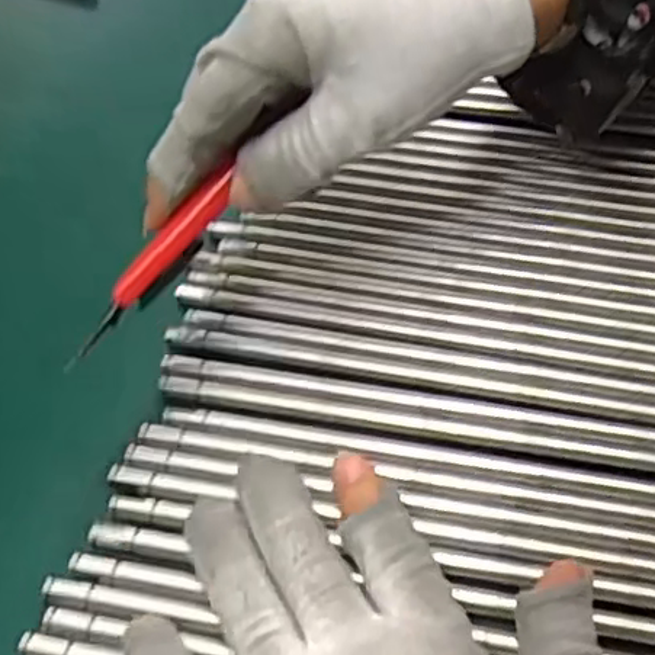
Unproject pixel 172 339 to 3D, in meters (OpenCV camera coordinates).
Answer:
(-0.058, 0.003, 0.326)

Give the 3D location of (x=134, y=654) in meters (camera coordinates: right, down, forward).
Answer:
(-0.055, 0.094, 0.265)

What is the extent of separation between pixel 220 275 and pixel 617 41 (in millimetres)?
174

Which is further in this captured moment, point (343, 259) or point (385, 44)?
point (343, 259)

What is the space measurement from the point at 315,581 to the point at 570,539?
0.269 feet

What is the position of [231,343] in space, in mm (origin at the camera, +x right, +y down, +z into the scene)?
(-35, 5, 322)

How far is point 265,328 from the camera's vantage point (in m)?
0.323

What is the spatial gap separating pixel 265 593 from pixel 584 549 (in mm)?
100

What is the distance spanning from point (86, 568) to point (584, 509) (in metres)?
0.162

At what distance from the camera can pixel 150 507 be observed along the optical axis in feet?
0.968

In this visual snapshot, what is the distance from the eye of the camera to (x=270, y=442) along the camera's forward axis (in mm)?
300

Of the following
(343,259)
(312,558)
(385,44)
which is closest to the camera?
(385,44)

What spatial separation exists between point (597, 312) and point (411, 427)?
8.3 centimetres

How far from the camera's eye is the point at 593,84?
0.894ft

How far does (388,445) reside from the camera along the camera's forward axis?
29.4 cm

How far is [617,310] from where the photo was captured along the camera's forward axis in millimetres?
306

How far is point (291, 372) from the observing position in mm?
313

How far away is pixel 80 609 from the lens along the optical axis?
282mm

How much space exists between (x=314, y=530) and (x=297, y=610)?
23 mm

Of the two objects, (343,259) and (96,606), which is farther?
(343,259)

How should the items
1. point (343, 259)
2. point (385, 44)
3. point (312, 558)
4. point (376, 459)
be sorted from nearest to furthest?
point (385, 44) < point (312, 558) < point (376, 459) < point (343, 259)

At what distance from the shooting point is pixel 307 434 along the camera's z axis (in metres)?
0.300

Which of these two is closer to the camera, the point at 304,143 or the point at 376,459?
the point at 304,143
